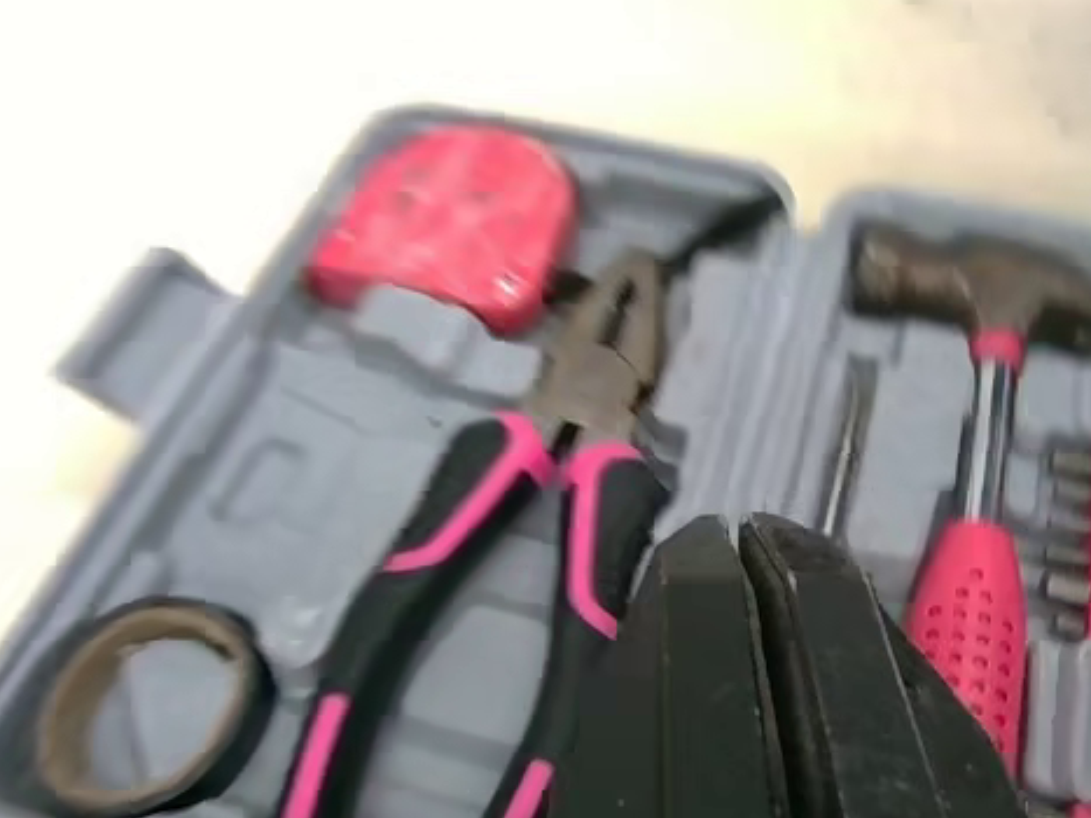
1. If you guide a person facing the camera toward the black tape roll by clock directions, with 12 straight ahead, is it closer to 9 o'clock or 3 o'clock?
3 o'clock
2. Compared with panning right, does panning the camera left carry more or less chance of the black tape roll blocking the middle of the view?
more
